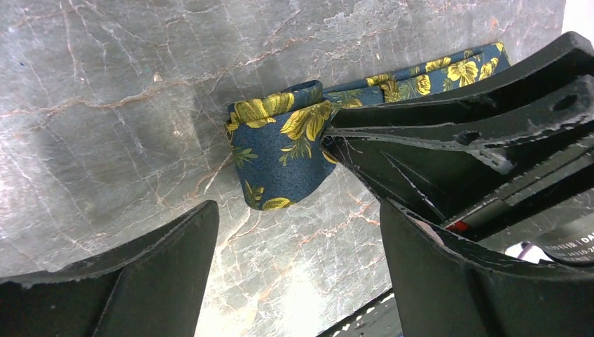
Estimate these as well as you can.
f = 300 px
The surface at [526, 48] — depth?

I'd say 41.8 cm.

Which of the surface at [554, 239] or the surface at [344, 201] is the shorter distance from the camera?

The surface at [554, 239] is nearer.

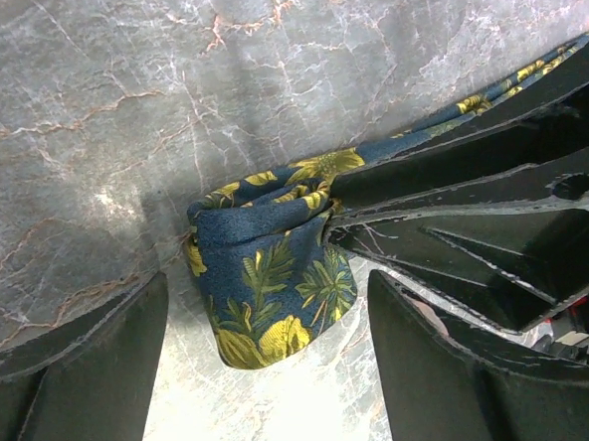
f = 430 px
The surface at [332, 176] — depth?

I'd say 18.9 cm.

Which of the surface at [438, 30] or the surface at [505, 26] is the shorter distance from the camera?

The surface at [438, 30] is nearer.

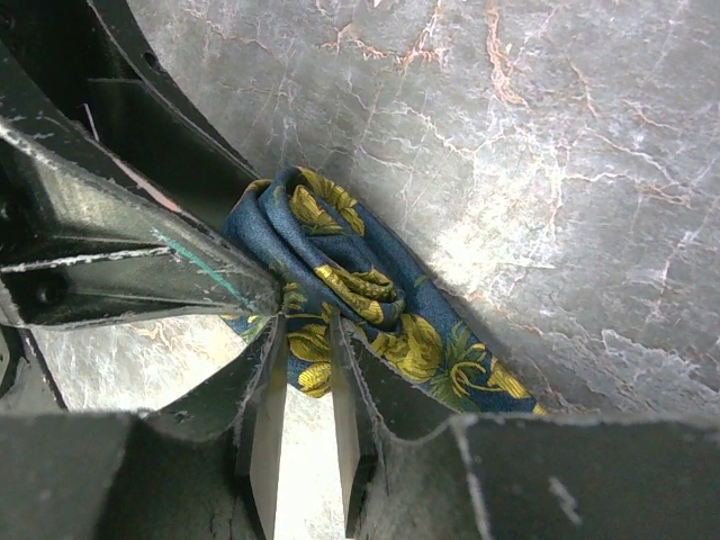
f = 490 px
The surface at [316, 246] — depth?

I'd say 14.8 cm.

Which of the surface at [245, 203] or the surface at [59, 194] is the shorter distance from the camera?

The surface at [59, 194] is nearer.

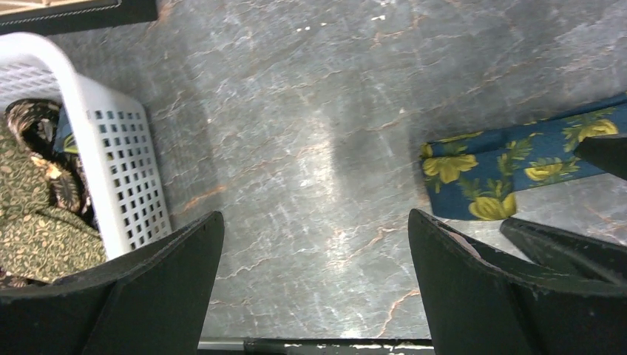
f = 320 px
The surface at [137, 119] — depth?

I'd say 28.4 cm.

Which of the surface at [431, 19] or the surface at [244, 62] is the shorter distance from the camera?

The surface at [431, 19] is nearer.

